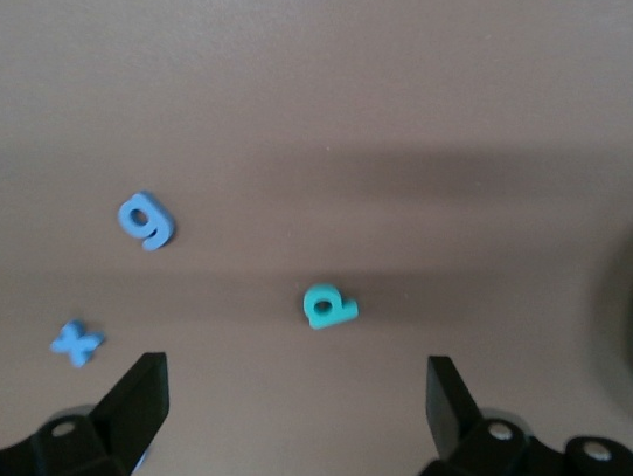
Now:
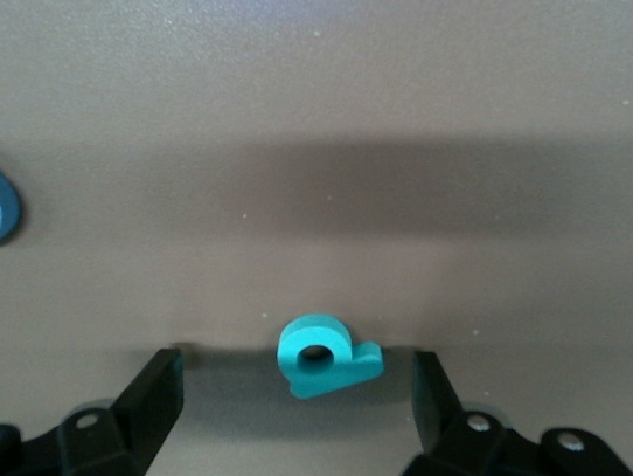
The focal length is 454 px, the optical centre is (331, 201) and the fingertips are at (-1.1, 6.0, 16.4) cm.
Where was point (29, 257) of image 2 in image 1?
[177, 251]
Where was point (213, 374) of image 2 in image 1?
[266, 315]
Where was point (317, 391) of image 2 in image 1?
[324, 324]
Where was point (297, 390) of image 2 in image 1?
[313, 324]
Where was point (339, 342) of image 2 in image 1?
[336, 300]
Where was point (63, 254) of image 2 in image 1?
[196, 249]
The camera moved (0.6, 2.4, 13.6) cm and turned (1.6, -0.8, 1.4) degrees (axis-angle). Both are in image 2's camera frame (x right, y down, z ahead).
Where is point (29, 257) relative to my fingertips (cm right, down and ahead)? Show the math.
In image 1: (177, 251)
Lens distortion: small
Without the rotation = (177, 251) rotated by (-1.6, 0.8, -1.4) degrees = (185, 267)
Disparity in x = 185 − 29 = 156 px
Pixels from centre = 185 − 331 = -146 px
Depth = (focal length × move right − pixels from centre × move ahead) / disparity = (454 × 0.6 − (-146) × 13.6) / 156 = (272.4 − (-1985.6)) / 156 = 2258 / 156 = 14.5 cm
Right of the camera ≈ -9.8 cm
Down from the camera ≈ 1.8 cm
Offset = (right, down, depth) − fingertips = (-9.8, 1.8, 14.5) − (-1.1, 6.0, 16.4) = (-8.7, -4.2, -1.9) cm
Would closing now pinch that exact spot? no
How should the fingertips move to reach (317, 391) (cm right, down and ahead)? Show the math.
In image 1: (324, 324)
Lens distortion: small
Without the rotation = (324, 324) rotated by (-1.6, 0.8, -1.4) degrees = (333, 338)
Disparity in y = 338 − 391 = -53 px
Pixels from centre = 338 − 201 = 137 px
Depth = (focal length × move down − pixels from centre × move ahead) / disparity = (454 × 2.4 − 137 × 13.6) / (-53) = (1089.6 − 1863.2) / (-53) = -773.6 / (-53) = 14.6 cm
Right of the camera = (x − centre x) × depth / focal length = (317 − 331) × 14.6 / 454 = -0.5 cm
Down from the camera = (y − centre y) × depth / focal length = (391 − 201) × 14.6 / 454 = 6.1 cm
Offset = (right, down, depth) − fingertips = (-0.5, 6.1, 14.6) − (-1.1, 6.0, 16.4) = (0.6, 0.1, -1.8) cm
Would closing now pinch that exact spot? yes
